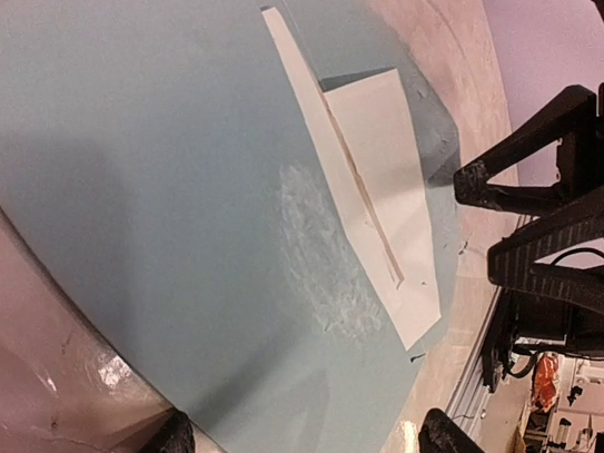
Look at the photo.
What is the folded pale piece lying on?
A blue-grey flat sheet
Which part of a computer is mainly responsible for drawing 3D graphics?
The graphics processor (GPU)
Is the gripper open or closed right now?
The gripper is open.
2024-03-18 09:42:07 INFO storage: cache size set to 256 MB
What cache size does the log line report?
The log line reports a cache size of 256 MB.
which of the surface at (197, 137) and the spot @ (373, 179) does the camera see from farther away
spot @ (373, 179)
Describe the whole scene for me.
A large blue-grey sheet with a whitish smudge lies on a tan tabletop, and a folded pale piece that looks like paper or card rests on it. Black gripper parts reach in from the right and bottom edges. Past the table's edge, some clutter, including something orange-red, can be seen in the lower right.
